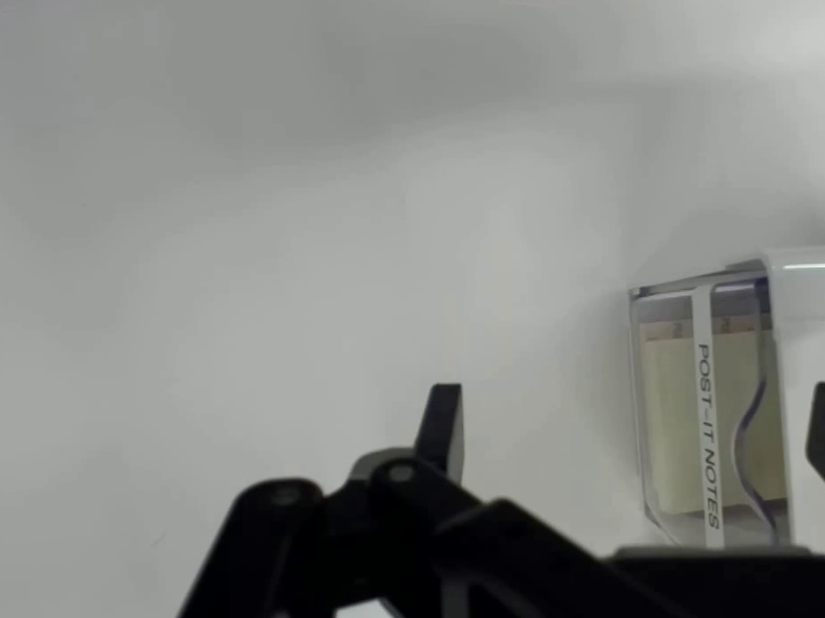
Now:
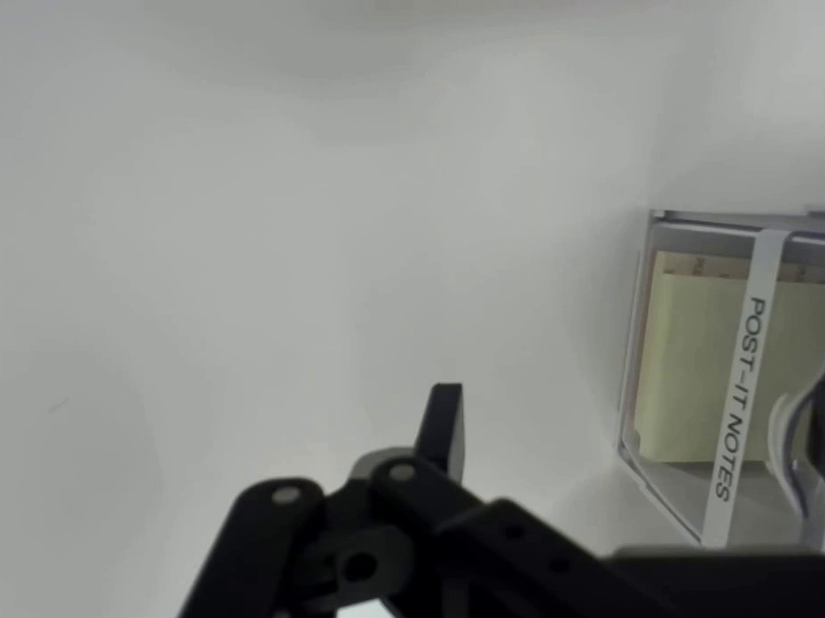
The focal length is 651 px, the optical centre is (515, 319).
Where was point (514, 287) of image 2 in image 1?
[521, 377]
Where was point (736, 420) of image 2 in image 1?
[710, 453]
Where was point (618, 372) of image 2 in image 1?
[632, 440]
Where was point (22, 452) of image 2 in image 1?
[126, 584]
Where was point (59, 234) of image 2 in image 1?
[144, 394]
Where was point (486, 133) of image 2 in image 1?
[475, 252]
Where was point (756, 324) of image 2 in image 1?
[706, 367]
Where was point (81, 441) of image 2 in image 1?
[172, 568]
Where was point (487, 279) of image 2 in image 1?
[497, 374]
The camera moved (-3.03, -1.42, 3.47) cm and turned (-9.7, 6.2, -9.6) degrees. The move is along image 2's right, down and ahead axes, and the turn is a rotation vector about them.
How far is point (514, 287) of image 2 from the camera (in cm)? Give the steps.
Same point in image 1: (521, 377)
Lens distortion: small
Corrected for the turn = (521, 377) rotated by (9.7, -6.2, 9.6) degrees = (450, 261)
Shift in x = 450 - 514 = -64 px
Pixels from centre = 450 - 515 = -65 px
Depth = (focal length * move right - pixels from centre * move ahead) / shift = (651 * (-3.03) - (-65) * 3.47) / (-64) = (-1972.53 - (-225.55)) / (-64) = -1746.98 / (-64) = 27.3 cm
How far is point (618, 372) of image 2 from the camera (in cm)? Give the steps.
Same point in image 1: (632, 440)
Lens distortion: small
Corrected for the turn = (632, 440) rotated by (9.7, -6.2, 9.6) degrees = (547, 339)
Shift in x = 547 - 618 = -71 px
Pixels from centre = 547 - 515 = 32 px
Depth = (focal length * move right - pixels from centre * move ahead) / shift = (651 * (-3.03) - 32 * 3.47) / (-71) = (-1972.53 - 111.04) / (-71) = -2083.57 / (-71) = 29.3 cm
